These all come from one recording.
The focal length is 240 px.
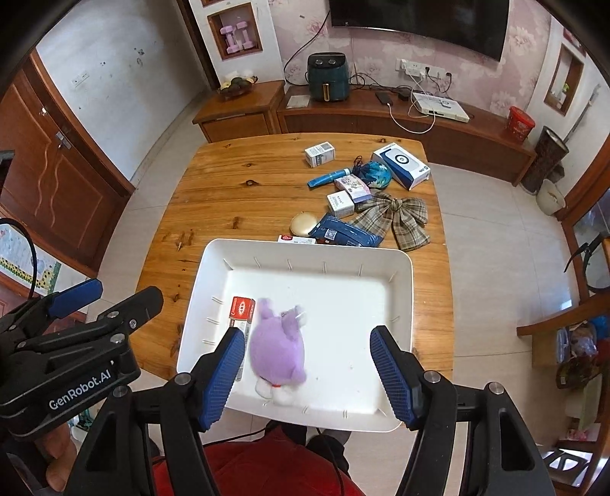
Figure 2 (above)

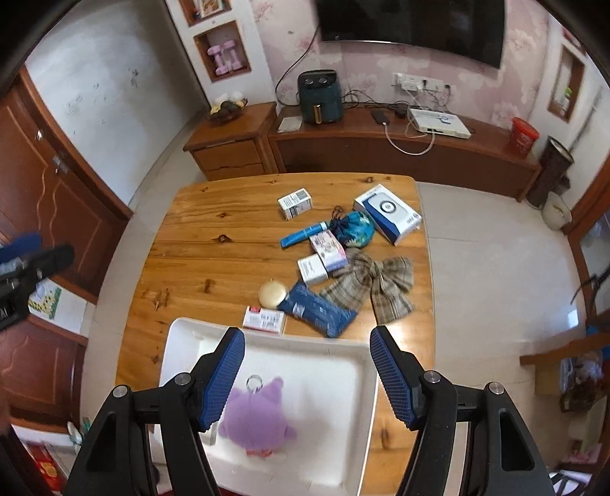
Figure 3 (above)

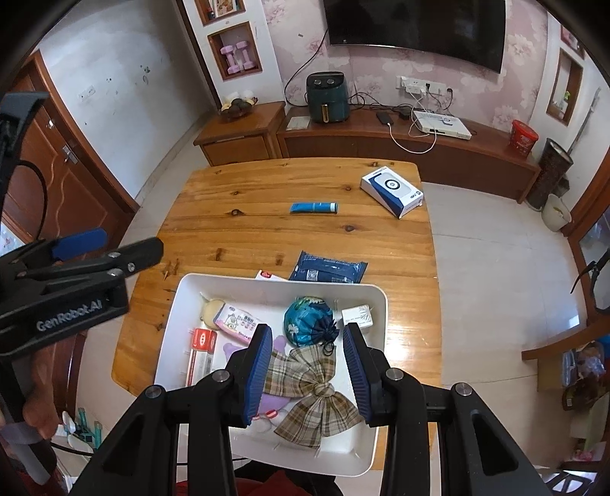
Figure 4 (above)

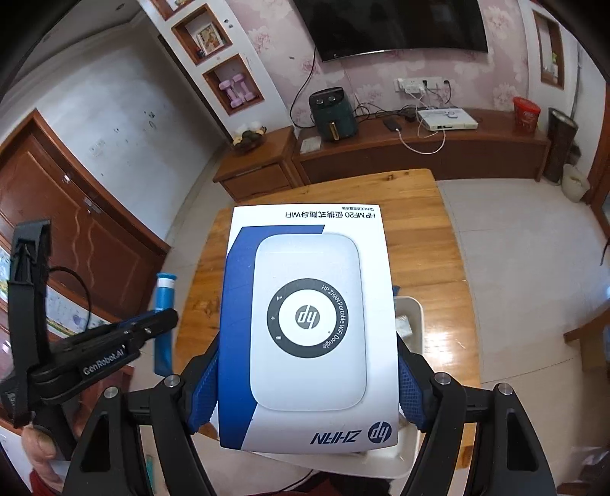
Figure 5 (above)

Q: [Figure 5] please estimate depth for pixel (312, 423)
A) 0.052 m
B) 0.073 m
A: B
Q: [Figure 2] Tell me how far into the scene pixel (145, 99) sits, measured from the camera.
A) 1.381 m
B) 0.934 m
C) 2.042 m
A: A
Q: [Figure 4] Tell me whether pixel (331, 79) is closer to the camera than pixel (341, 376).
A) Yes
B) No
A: B
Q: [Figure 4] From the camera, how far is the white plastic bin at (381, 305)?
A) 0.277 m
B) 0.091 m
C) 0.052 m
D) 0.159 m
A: A
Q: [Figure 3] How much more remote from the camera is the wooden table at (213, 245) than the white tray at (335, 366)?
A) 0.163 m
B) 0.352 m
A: A
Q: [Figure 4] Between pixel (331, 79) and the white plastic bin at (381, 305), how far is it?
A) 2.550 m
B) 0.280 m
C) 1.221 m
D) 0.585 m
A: C
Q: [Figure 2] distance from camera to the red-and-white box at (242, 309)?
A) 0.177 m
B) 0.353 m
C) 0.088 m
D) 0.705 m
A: B
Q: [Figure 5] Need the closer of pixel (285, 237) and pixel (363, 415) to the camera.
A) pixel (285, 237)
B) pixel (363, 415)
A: B
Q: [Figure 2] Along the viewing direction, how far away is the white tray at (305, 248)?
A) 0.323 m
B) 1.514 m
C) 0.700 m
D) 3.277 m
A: A
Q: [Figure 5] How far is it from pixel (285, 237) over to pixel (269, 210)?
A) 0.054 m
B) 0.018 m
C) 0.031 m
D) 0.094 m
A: B
